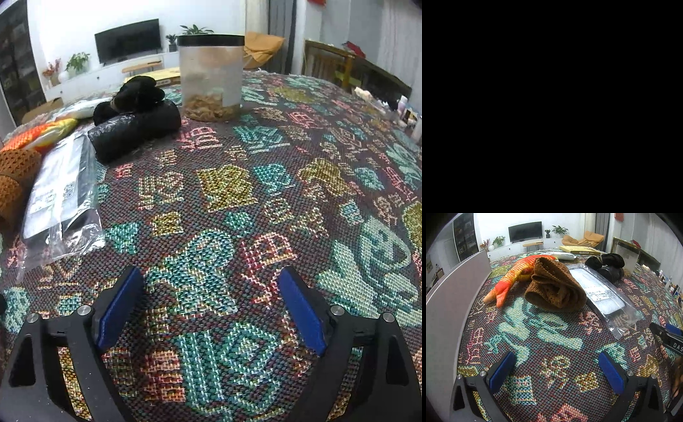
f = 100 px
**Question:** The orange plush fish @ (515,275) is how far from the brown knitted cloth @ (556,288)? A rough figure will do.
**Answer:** 9cm

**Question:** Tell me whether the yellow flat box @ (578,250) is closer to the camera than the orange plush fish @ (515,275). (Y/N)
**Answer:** N

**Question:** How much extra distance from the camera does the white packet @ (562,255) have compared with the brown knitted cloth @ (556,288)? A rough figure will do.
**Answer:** 14cm

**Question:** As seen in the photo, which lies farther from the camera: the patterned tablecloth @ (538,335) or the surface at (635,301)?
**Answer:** the surface at (635,301)

